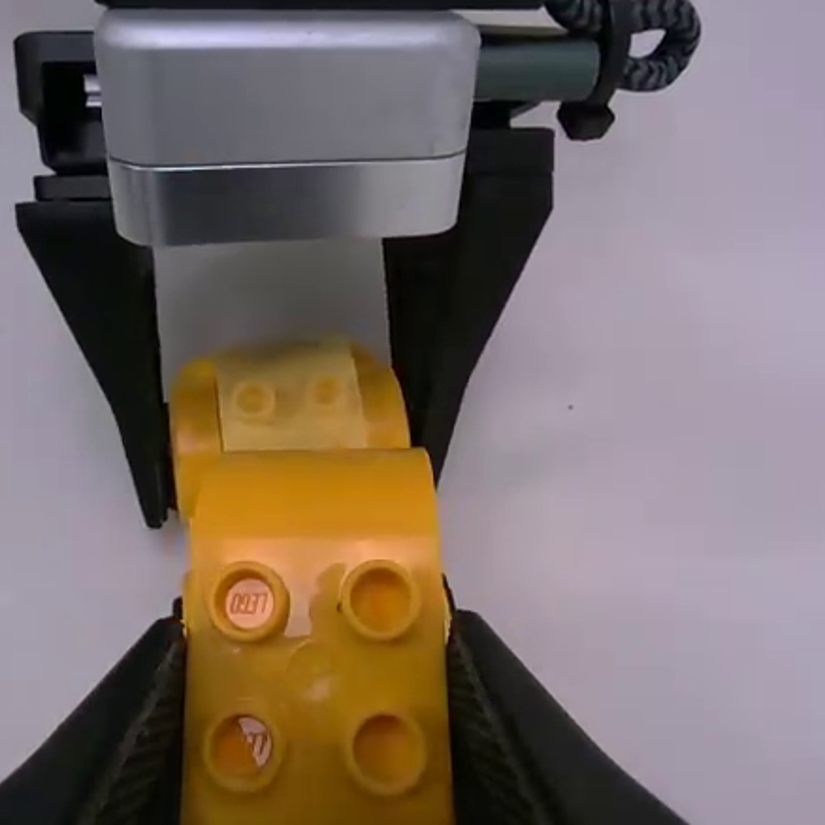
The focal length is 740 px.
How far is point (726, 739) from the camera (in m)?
0.176
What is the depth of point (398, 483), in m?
0.098
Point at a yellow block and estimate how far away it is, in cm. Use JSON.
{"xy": [315, 609], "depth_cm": 8.9}
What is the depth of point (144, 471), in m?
0.163
